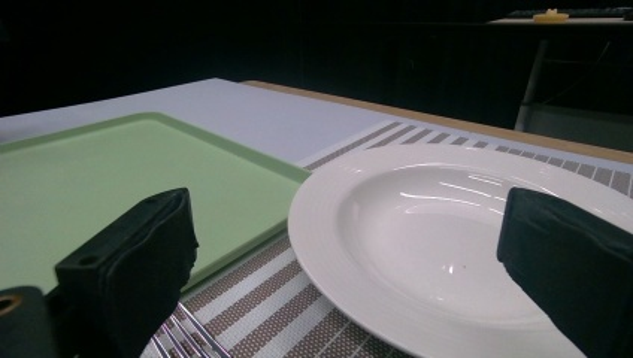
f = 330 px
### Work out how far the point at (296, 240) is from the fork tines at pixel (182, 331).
roughly 3.0 inches

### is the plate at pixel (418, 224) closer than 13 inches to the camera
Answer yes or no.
yes

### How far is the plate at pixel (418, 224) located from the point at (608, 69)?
roughly 65.6 inches

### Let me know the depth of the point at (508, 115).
roughly 65.1 inches

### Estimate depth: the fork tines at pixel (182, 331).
roughly 6.6 inches

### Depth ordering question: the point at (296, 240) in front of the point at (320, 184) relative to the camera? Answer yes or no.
yes

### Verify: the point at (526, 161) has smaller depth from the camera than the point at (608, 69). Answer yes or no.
yes

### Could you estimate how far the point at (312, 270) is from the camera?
roughly 6.2 inches

